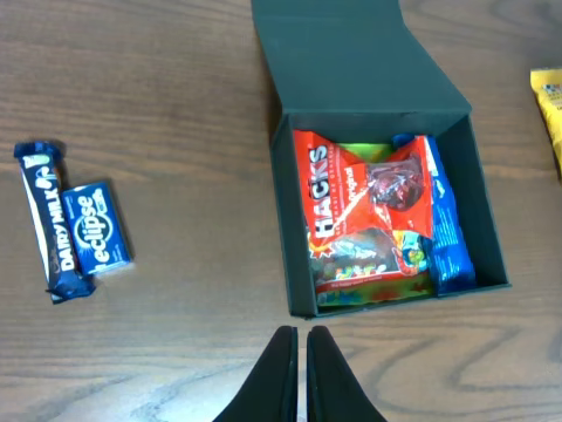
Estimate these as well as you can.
the spot at pixel (329, 174) range from camera: 35.1 cm
range offset the spot at pixel (426, 40) behind the spot at pixel (425, 100): 11.6 cm
nearest to cam (the spot at pixel (107, 351)|the spot at pixel (217, 149)): the spot at pixel (107, 351)
